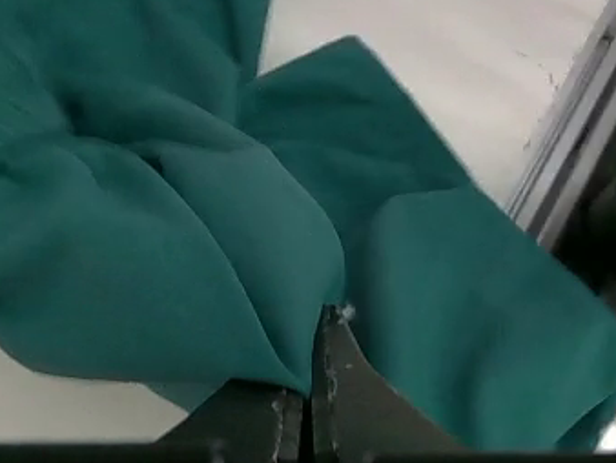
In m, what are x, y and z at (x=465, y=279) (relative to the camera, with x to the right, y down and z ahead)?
(0.075, 0.023, 0.338)

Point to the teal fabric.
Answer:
[95,177]

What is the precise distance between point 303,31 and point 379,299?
20.8 centimetres

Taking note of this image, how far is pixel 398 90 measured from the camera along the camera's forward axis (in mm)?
397

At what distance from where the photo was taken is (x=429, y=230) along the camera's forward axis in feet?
1.141

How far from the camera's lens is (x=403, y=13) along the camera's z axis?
46.2 centimetres

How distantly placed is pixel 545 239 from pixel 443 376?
136mm

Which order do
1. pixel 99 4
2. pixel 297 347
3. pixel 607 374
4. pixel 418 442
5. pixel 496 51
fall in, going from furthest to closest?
1. pixel 496 51
2. pixel 99 4
3. pixel 607 374
4. pixel 297 347
5. pixel 418 442

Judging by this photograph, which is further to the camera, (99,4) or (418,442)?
(99,4)

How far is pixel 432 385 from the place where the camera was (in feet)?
1.016

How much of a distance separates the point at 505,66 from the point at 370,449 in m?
0.416

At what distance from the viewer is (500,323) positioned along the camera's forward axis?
325 millimetres

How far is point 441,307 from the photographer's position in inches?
12.94

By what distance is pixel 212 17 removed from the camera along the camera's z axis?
1.331 ft

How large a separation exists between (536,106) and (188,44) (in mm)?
219

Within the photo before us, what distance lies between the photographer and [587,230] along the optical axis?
391mm

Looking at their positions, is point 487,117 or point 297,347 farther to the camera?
point 487,117

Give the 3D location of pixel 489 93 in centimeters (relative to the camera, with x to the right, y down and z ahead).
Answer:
(11.4, -8.7, 44.5)
